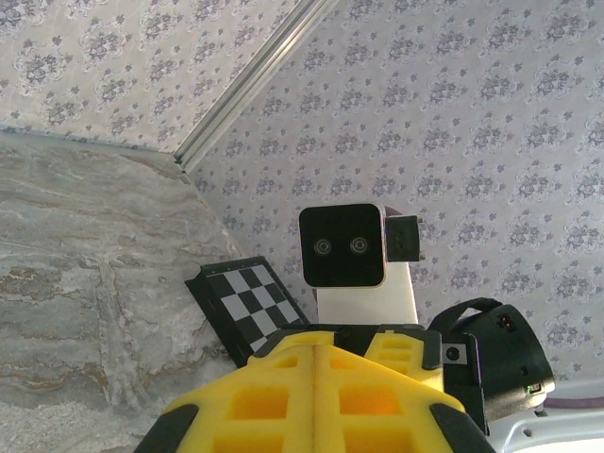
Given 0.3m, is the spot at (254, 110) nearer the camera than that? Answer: No.
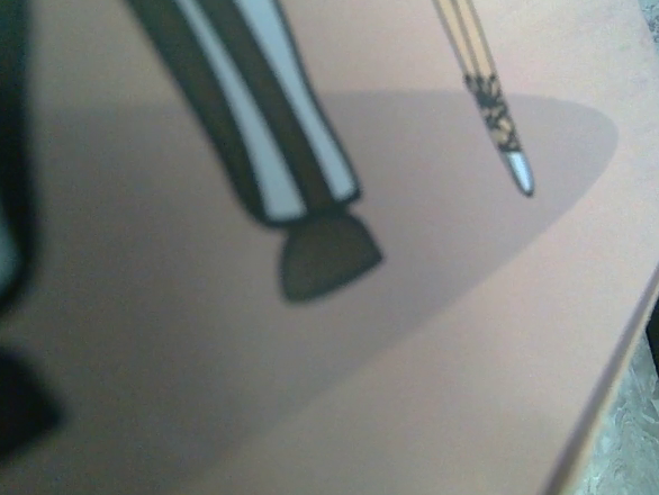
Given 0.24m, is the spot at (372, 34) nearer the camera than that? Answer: Yes.
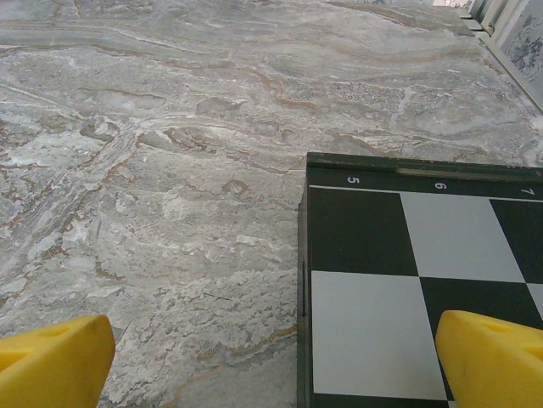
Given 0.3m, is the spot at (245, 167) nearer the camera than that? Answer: Yes.
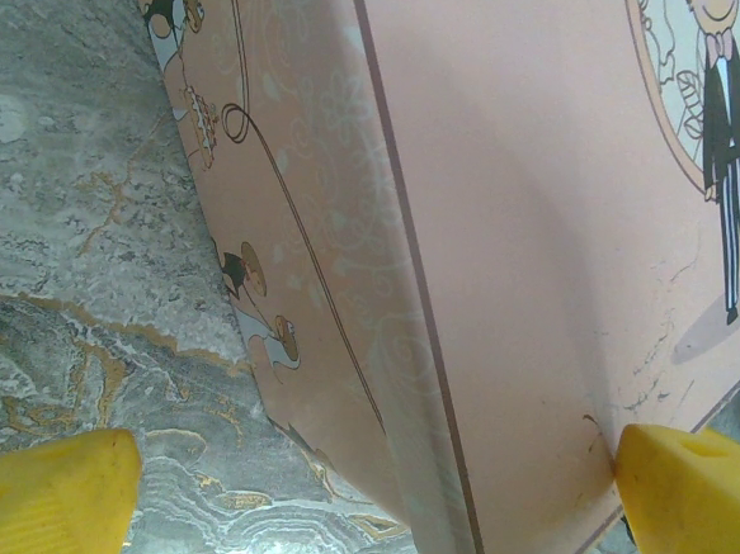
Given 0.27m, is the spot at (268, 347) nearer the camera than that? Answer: Yes.
